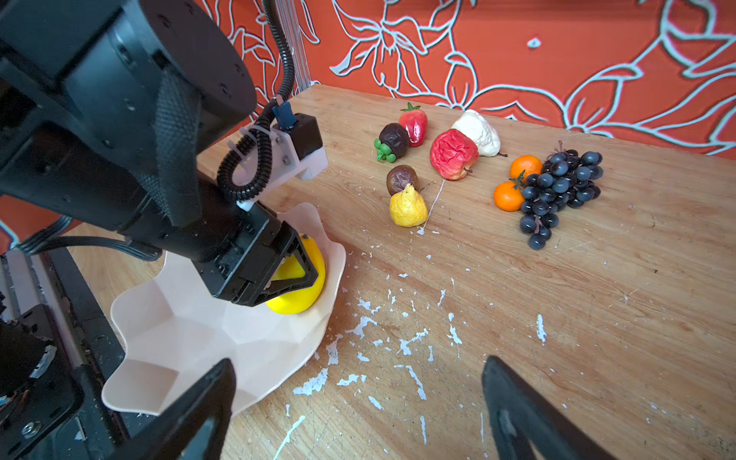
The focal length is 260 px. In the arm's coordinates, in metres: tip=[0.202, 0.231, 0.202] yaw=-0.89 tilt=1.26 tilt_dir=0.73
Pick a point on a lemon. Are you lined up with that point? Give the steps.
Lemon: pixel (407, 206)
Going straight down, the gripper lands at: (392, 445)
Gap right in the picture ≈ 0.049 m
Gap up in the picture ≈ 0.237 m
Picture right, in the arm's axes = (cos(yaw), sin(yaw)) = (cos(-0.89), sin(-0.89)) = (0.629, -0.777)
Picture up, in the arm's axes = (-sin(yaw), cos(yaw)) = (0.777, 0.629)
Move = gap right × picture right + gap up × picture up = 0.049 × (0.629, -0.777) + 0.237 × (0.777, 0.629) = (0.215, 0.111) m
Goal = tip + move = (0.202, 0.231) + (0.215, 0.111) = (0.417, 0.342) m
Length of the move = √(0.215² + 0.111²) = 0.242 m
Lined up (within 0.02 m)? 0.242 ≥ 0.02, so no
